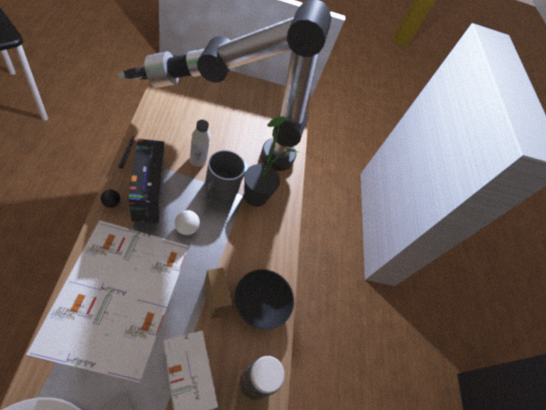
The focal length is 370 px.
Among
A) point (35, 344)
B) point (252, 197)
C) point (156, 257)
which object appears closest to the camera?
point (35, 344)

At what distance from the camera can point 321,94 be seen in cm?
253.5

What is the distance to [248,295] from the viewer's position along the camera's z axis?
819 millimetres

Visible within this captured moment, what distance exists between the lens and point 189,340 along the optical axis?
2.211 ft

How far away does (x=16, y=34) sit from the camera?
4.960 feet

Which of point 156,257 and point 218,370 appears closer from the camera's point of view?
point 218,370

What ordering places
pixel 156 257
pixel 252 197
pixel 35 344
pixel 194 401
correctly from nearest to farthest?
pixel 194 401, pixel 35 344, pixel 156 257, pixel 252 197

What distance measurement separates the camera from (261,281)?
835mm

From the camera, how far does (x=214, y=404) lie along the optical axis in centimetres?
62.9

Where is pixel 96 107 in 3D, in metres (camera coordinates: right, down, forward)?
(-0.966, -0.534, 1.993)

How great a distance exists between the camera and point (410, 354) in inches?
66.48

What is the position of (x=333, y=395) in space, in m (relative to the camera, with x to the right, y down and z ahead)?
(0.249, 0.785, 1.509)

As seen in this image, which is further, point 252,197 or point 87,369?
point 252,197

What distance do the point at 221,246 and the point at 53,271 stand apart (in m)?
1.01

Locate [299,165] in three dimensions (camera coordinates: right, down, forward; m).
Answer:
(0.077, -0.117, 1.071)

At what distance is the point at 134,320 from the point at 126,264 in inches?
4.90

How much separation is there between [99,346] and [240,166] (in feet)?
1.65

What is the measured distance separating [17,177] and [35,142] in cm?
21.6

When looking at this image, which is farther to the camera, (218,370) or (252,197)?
(252,197)

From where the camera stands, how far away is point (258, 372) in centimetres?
63.4

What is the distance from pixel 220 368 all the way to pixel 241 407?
0.269ft

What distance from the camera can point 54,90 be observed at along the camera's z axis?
198.3 cm

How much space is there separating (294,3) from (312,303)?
1231 mm
